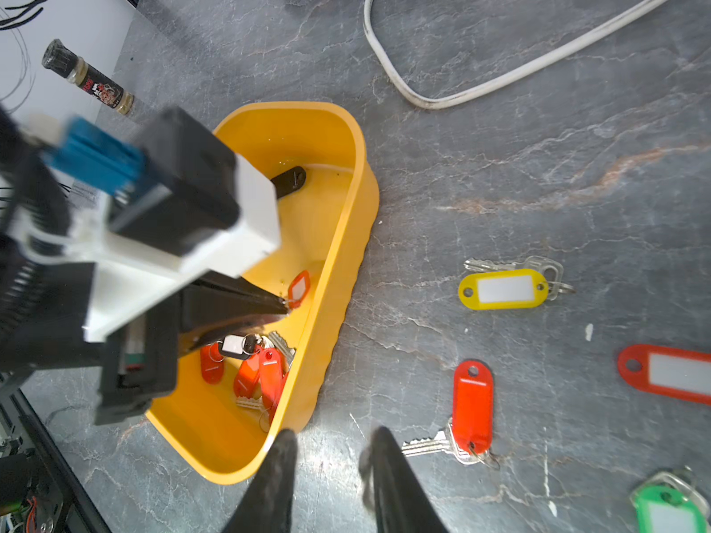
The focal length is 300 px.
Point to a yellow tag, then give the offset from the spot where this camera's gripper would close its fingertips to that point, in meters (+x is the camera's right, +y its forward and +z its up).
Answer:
[502, 288], offset (0.097, 0.098, 0.037)

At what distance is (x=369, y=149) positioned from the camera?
0.849ft

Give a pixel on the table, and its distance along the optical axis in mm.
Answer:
[608, 139], 190 mm

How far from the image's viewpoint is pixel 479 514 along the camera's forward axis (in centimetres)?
17.7

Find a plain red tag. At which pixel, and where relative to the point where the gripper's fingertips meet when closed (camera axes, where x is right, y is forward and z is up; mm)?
(471, 407), offset (76, 91, -29)

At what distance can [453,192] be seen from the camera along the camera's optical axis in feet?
0.726

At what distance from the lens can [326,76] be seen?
298 millimetres

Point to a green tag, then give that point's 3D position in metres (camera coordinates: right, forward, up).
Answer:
(664, 507), at (0.140, 0.147, -0.102)

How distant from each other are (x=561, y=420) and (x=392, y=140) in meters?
0.210

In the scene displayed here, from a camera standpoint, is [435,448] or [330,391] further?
[330,391]

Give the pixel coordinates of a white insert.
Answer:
(696, 375)

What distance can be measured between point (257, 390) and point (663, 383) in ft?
0.841

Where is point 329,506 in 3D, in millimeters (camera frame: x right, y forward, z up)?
(-19, 211, -158)

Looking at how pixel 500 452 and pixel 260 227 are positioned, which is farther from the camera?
pixel 500 452

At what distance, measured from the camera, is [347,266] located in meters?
0.206

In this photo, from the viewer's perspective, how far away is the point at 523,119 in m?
0.212

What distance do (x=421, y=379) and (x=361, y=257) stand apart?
0.295 feet

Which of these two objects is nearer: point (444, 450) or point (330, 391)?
point (444, 450)

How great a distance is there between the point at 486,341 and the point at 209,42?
49.9cm

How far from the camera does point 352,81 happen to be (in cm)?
28.2

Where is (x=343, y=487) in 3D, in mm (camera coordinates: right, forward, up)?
(-9, 210, -144)

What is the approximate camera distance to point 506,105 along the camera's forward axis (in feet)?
0.716
